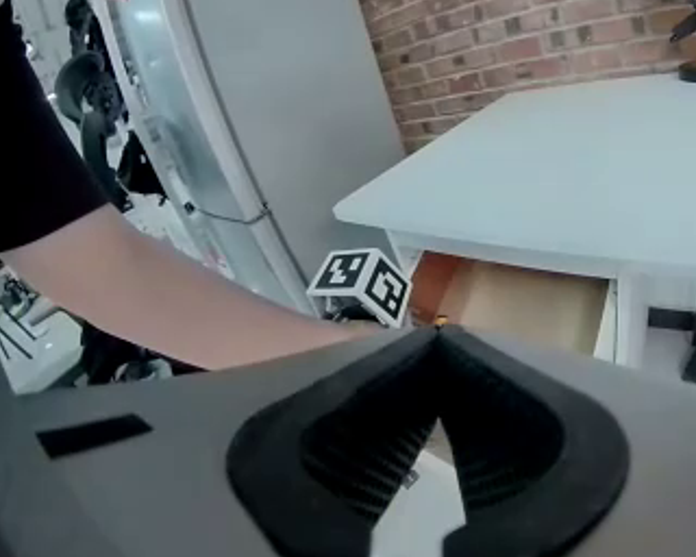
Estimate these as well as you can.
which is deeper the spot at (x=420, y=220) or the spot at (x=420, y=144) spot at (x=420, y=144)
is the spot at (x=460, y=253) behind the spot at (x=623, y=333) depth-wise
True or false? True
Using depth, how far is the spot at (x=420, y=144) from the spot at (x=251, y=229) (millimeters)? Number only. 615
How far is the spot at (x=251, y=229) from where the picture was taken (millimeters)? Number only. 758
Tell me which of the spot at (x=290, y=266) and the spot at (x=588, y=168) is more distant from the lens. spot at (x=290, y=266)
